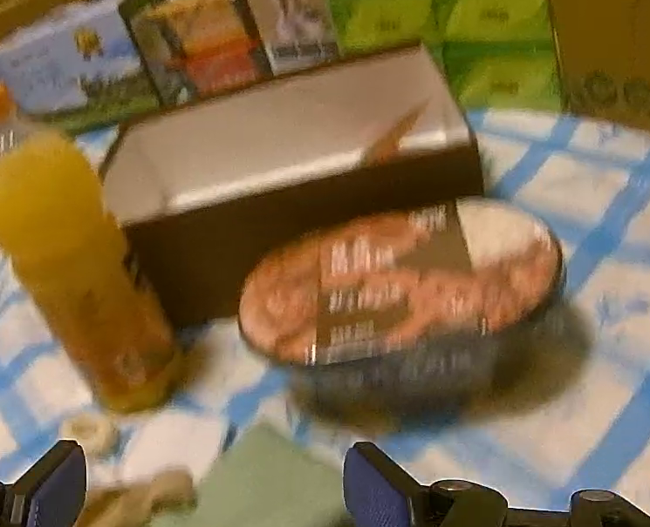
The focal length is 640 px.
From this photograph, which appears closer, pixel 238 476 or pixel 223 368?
pixel 238 476

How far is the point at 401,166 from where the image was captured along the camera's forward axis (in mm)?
471

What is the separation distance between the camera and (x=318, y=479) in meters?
0.36

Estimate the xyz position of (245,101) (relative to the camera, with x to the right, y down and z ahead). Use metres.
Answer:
(-0.083, -0.177, 0.694)

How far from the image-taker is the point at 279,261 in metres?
0.46

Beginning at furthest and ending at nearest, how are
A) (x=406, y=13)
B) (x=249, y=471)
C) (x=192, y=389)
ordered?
(x=406, y=13) → (x=192, y=389) → (x=249, y=471)

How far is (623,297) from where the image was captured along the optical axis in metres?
0.46

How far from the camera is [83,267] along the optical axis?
428mm

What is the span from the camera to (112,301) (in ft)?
1.48

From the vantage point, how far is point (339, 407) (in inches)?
16.84

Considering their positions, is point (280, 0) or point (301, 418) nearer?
point (301, 418)

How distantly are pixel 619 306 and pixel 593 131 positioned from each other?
0.841 feet

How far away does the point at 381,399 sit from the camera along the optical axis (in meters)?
0.42

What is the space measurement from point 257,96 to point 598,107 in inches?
14.57

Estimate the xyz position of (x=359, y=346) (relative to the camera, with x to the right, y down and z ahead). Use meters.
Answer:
(0.021, 0.047, 0.376)

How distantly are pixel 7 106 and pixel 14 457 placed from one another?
295 millimetres

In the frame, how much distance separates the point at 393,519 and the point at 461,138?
0.40 meters

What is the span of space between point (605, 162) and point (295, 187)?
321mm

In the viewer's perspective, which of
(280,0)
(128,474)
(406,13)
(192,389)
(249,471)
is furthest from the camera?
(280,0)

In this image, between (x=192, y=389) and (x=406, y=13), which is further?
(x=406, y=13)

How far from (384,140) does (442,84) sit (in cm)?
12.0

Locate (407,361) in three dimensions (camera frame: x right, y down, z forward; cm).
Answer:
(4.9, 5.7, 38.4)

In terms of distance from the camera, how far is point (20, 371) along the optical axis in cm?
57.9
